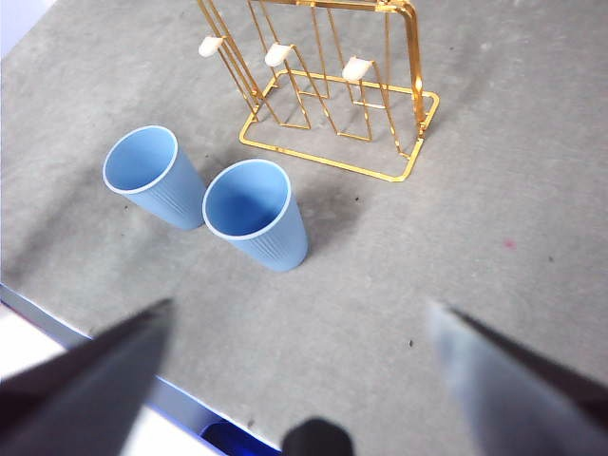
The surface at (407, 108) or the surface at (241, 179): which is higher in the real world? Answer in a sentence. The surface at (241, 179) is higher.
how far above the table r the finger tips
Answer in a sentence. The tips are 28.3 cm up.
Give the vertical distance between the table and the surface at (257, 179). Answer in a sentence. It's 7.9 cm up.
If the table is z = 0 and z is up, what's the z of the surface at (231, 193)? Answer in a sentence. It's 7.8 cm up.
